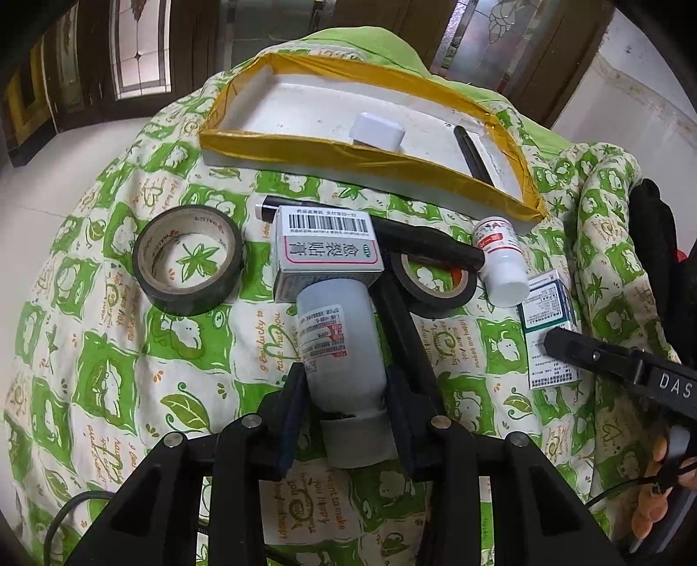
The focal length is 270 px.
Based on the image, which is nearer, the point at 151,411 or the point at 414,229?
the point at 151,411

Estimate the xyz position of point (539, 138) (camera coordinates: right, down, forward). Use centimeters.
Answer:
(36.8, -30.5, 33.4)

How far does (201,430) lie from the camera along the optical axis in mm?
90

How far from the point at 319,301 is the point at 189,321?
0.213 feet

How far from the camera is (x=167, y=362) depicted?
0.323 feet

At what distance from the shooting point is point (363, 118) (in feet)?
0.543

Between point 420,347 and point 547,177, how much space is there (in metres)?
0.298

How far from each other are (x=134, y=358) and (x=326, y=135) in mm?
221

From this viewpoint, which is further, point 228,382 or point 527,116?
point 527,116

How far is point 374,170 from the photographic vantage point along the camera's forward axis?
0.547 ft

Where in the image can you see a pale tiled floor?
(52,183)

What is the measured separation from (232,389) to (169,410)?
3.1 cm

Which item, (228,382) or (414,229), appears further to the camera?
(414,229)

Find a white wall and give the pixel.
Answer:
[632,100]

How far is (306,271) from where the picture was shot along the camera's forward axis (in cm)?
10.6

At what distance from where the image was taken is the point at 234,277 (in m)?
0.121

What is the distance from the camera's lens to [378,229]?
14.6cm

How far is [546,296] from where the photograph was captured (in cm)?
14.0

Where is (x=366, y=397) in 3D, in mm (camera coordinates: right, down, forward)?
(9, 38, 98)
